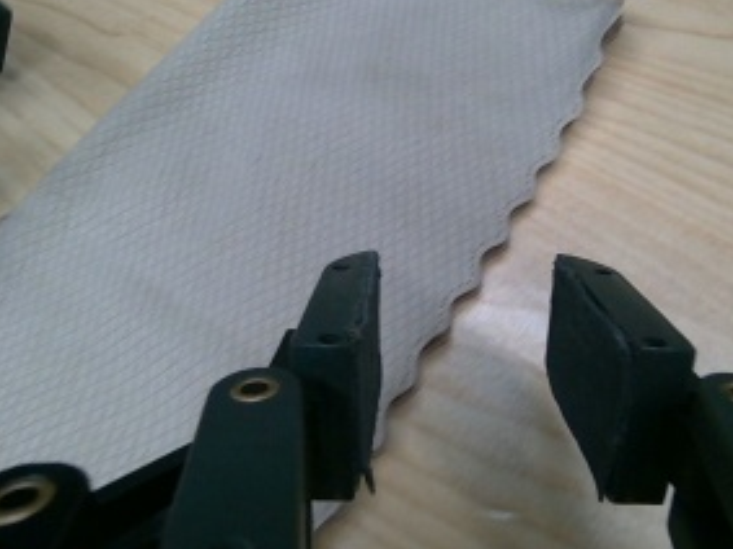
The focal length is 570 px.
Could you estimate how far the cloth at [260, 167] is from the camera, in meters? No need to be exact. 0.16
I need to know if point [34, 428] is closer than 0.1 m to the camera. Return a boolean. False
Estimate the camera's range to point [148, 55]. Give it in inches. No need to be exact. 8
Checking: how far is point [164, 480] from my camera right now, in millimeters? 65
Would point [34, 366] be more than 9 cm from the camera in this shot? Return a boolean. True
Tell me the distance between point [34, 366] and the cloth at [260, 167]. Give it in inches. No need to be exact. 3
